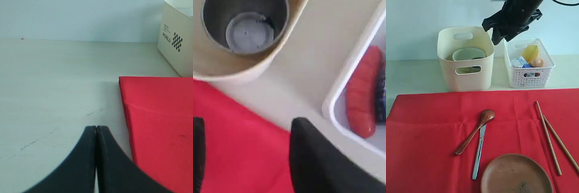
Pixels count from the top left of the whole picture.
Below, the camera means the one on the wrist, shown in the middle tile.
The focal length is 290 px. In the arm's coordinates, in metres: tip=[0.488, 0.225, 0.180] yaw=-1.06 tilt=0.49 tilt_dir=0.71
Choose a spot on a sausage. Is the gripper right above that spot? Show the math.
Sausage: at (363, 94)
Going straight down, the gripper lands at: (263, 111)
Offset right in the picture ≈ 0.096 m
Offset up in the picture ≈ 0.021 m
Picture right, in the arm's axes = (cos(yaw), sin(yaw)) = (cos(-1.06), sin(-1.06)) = (0.489, -0.872)
Picture up, in the arm's axes = (-sin(yaw), cos(yaw)) = (0.872, 0.489)
Move = offset right · picture right + offset up · picture up = 0.096 · (0.489, -0.872) + 0.021 · (0.872, 0.489) = (0.065, -0.073) m
Goal = tip + move = (0.488, 0.225) + (0.065, -0.073) = (0.553, 0.152) m
Length of the move = √(0.065² + (-0.073)²) = 0.098 m
Lined up (within 0.02 m)? 0.098 ≥ 0.02, so no
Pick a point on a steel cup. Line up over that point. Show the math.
Steel cup: at (246, 14)
Going straight down, the gripper lands at: (263, 111)
Offset right in the picture ≈ -0.021 m
Offset up in the picture ≈ 0.107 m
Picture right, in the arm's axes = (cos(yaw), sin(yaw)) = (cos(-1.06), sin(-1.06)) = (0.489, -0.872)
Picture up, in the arm's axes = (-sin(yaw), cos(yaw)) = (0.872, 0.489)
Move = offset right · picture right + offset up · picture up = -0.021 · (0.489, -0.872) + 0.107 · (0.872, 0.489) = (0.083, 0.071) m
Goal = tip + move = (0.488, 0.225) + (0.083, 0.071) = (0.571, 0.296) m
Length of the move = √(0.083² + 0.071²) = 0.109 m
Lined up to begin with (within 0.02 m)? 0.109 ≥ 0.02, so no
